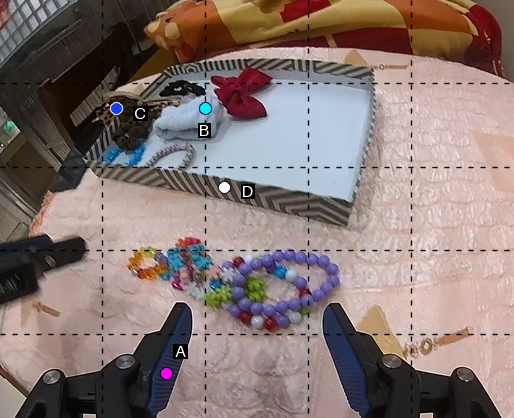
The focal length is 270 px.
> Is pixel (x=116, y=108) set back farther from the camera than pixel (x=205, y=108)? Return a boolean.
true
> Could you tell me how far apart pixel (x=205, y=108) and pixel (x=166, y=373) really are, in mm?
274
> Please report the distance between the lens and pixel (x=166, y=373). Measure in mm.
75
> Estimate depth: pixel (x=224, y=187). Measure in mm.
227
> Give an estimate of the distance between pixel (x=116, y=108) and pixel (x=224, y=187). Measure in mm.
248
